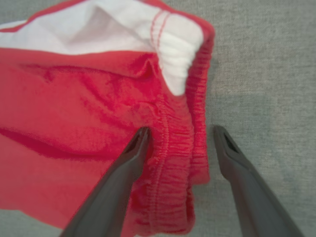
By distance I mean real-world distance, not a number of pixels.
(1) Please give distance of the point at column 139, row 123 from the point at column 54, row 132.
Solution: 75 mm
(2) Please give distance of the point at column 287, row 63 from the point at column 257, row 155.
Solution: 57 mm
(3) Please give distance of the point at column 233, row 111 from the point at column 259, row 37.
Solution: 46 mm
